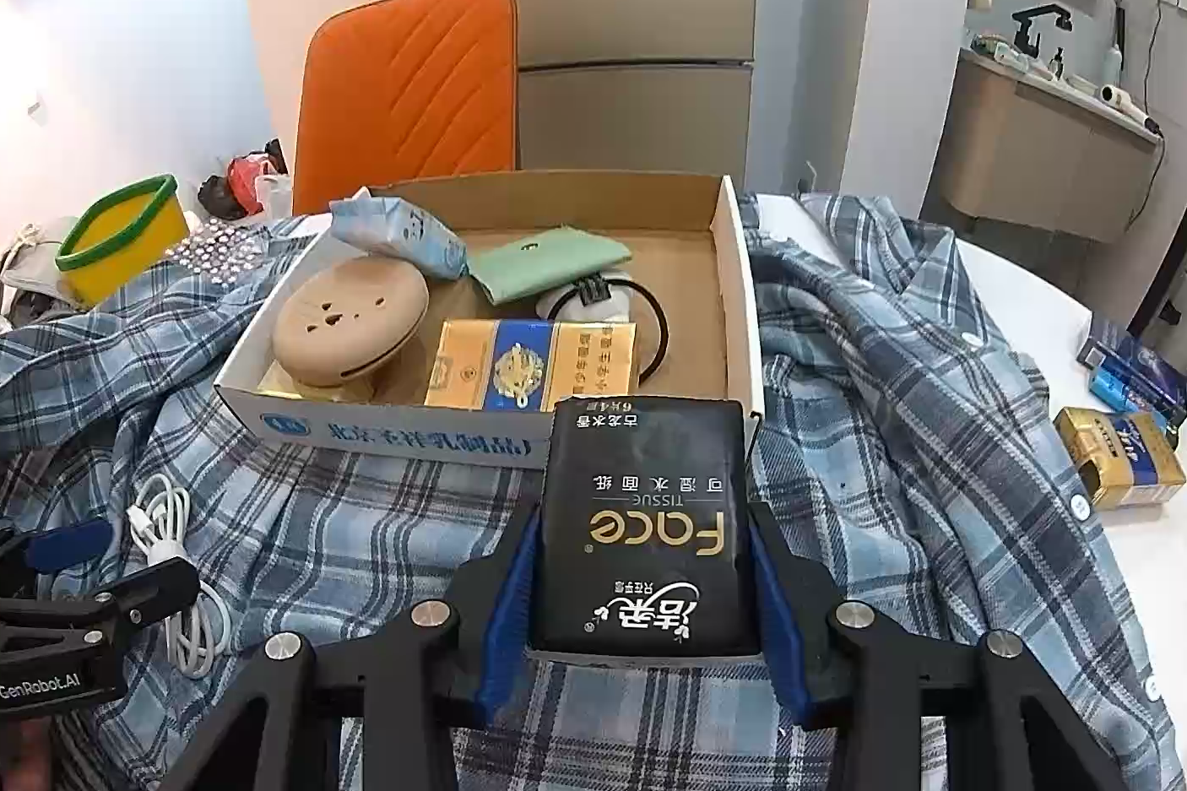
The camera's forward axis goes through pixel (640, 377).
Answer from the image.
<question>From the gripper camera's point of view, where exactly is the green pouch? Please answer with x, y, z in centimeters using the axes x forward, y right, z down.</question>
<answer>(24.6, -4.9, -5.8)</answer>
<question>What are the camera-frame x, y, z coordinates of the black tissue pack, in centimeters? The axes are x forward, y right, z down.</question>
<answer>(9.9, 0.1, 3.9)</answer>
